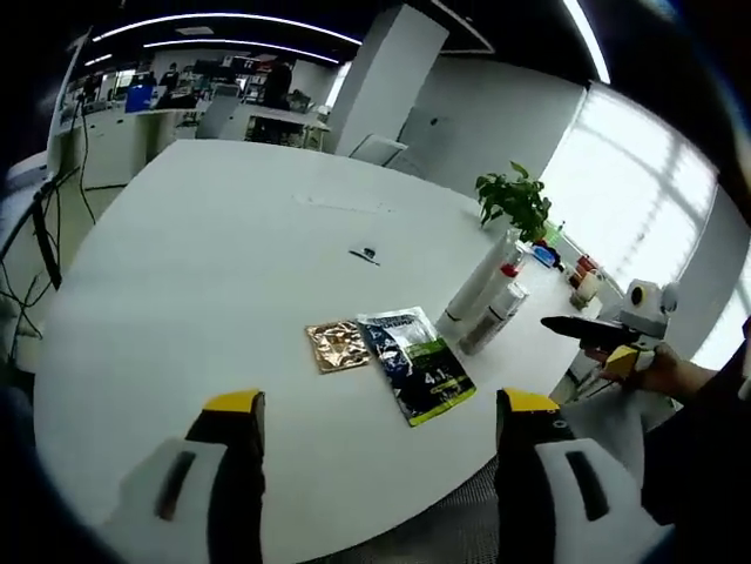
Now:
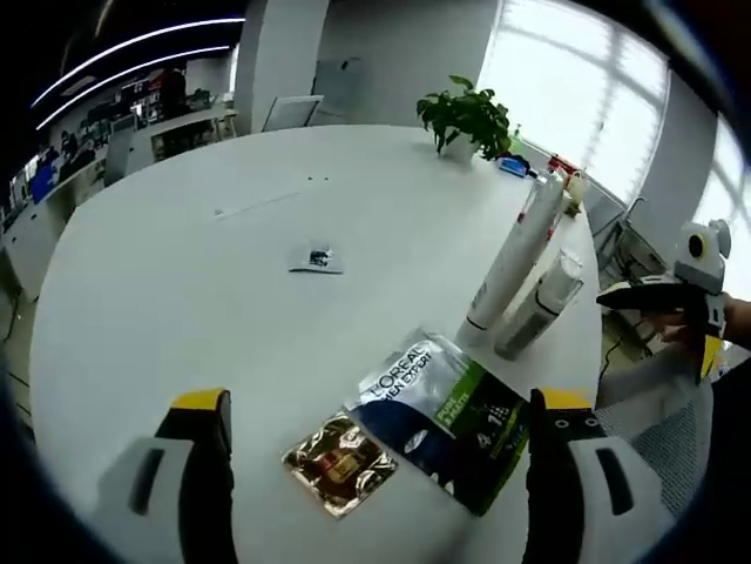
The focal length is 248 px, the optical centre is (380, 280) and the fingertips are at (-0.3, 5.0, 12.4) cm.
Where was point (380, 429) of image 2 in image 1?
[368, 338]
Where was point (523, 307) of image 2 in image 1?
[481, 310]
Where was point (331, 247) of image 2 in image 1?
[377, 250]
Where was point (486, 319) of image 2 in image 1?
[457, 311]
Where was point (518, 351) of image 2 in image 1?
[473, 345]
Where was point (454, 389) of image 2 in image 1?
[421, 343]
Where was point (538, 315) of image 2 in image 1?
[489, 317]
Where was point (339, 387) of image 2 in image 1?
[351, 311]
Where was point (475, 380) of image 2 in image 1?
[438, 347]
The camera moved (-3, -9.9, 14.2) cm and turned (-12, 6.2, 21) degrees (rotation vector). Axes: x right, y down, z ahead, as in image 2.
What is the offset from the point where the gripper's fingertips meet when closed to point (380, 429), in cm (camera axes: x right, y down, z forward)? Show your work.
Match in image 1: (368, 338)
Lens distortion: too large to triangulate
Depth: about 16.6 cm
Right of the camera: about 0.0 cm
Down from the camera: about 11.4 cm
Offset = (right, down, depth) - fingertips = (0.0, 11.4, 16.6) - (-0.3, 5.0, 12.4) = (0.3, 6.4, 4.2) cm
Is that point where the fingertips would close? no
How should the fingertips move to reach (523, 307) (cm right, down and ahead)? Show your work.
Match in image 1: (481, 310)
Lens distortion: large, but it has little effect on this depth
Without the rotation = (481, 310) rotated by (12, -6.2, -21) degrees = (447, 226)
Disparity in y = 226 - 307 = -81 px
Pixels from centre = 226 - 280 = -54 px
Depth = (focal length * move down - pixels from centre * move ahead) / disparity = (248 * (-9.9) - (-54) * 14.2) / (-81) = (-2455.2 - (-766.8)) / (-81) = -1688.4 / (-81) = 20.8 cm
Right of the camera: about 13.7 cm
Down from the camera: about 2.5 cm
Offset = (right, down, depth) - fingertips = (13.7, 2.5, 20.8) - (-0.3, 5.0, 12.4) = (14.0, -2.5, 8.4) cm
Is that point where the fingertips would close? no
